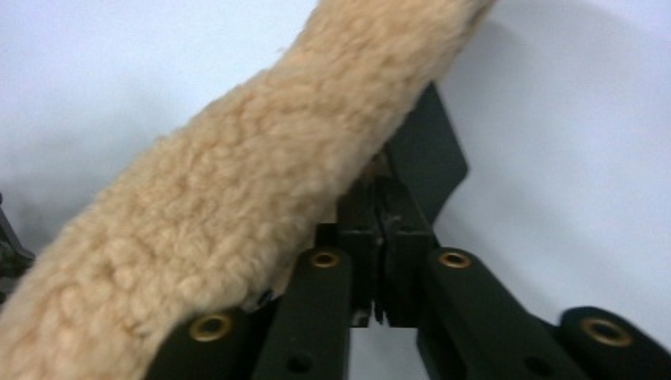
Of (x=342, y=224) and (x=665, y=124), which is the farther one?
(x=665, y=124)

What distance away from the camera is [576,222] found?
6.55 inches

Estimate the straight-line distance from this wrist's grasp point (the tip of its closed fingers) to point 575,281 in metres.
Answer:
0.115

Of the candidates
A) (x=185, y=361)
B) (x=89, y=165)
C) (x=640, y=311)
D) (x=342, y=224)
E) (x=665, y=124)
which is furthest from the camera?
(x=89, y=165)

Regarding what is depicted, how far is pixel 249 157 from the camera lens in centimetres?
7.4

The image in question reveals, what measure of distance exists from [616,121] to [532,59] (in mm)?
58

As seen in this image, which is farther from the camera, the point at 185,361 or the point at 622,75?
the point at 622,75

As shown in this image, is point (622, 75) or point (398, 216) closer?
point (398, 216)

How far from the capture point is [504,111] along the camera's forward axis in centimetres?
19.7

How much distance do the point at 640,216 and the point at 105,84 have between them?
328mm

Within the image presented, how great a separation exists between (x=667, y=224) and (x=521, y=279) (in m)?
0.075

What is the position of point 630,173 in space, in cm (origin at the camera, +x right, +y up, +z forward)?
(15.0, 0.8, 17.4)

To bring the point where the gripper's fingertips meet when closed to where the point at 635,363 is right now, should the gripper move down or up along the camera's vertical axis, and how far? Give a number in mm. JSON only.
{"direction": "down", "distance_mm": 18}

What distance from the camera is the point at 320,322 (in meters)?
0.055

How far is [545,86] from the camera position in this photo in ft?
0.660

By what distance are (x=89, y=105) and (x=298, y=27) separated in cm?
15.2

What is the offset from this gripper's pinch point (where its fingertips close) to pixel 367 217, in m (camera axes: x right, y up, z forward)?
(-0.001, 0.000, -0.030)

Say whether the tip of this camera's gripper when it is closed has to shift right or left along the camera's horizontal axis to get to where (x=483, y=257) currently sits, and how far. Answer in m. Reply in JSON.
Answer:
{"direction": "right", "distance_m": 0.062}

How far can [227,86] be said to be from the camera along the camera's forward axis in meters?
0.227

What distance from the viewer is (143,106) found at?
22.6 cm

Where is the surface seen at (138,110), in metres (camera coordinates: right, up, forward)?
(-0.129, 0.052, 0.226)

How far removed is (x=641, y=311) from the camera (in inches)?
5.82

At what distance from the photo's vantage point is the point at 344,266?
7.0cm

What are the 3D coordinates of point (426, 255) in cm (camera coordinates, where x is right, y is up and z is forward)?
(2.0, -1.4, 7.4)

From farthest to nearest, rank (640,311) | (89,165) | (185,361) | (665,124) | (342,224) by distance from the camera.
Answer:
(89,165) → (665,124) → (640,311) → (342,224) → (185,361)

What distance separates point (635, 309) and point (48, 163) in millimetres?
324

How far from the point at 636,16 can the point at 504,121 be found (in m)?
0.120
